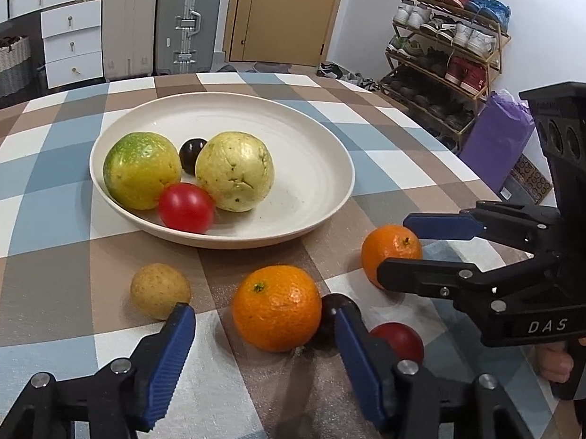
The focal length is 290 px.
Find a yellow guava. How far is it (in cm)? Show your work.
Location: (235, 171)
Edge pixels: (210, 139), (261, 201)
Size in the image = √((261 - 210)² + (201 - 139)²) = 80 px
True size ≈ 5.4 cm
Distance = focal length × true size / size in the image = 290 × 5.4 / 80 = 19.6 cm
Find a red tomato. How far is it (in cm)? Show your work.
Location: (187, 207)
Edge pixels: (158, 202), (215, 211)
Size in the image = √((215 - 158)² + (211 - 202)²) = 58 px
True size ≈ 3.7 cm
Distance = focal length × true size / size in the image = 290 × 3.7 / 58 = 18.5 cm
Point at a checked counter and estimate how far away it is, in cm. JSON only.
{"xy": [36, 240], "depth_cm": 17.1}
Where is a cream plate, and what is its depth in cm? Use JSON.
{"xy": [319, 183], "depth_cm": 25.7}
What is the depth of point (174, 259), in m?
0.187
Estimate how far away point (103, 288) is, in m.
0.161
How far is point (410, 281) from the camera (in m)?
0.163
